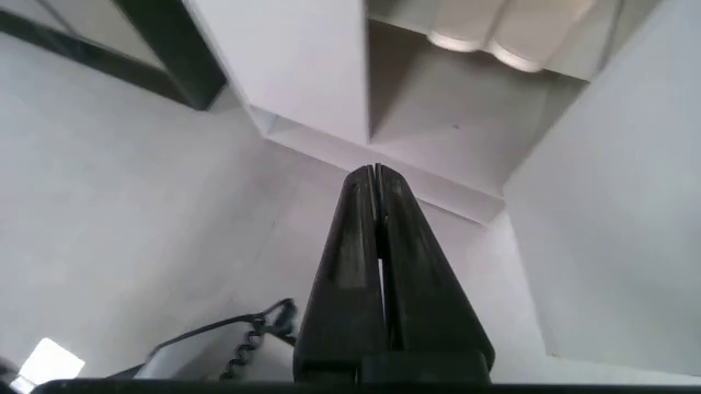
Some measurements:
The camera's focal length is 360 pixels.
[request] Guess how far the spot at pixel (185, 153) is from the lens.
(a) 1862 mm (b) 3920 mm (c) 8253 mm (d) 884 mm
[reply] d
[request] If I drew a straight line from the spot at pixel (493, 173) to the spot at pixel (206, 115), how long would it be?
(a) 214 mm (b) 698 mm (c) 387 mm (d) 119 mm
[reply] b
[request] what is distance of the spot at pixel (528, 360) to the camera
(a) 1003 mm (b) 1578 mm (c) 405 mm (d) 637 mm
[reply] d
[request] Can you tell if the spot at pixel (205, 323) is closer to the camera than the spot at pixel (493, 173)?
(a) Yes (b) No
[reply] b
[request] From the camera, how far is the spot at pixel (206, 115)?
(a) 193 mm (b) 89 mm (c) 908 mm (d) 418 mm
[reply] c
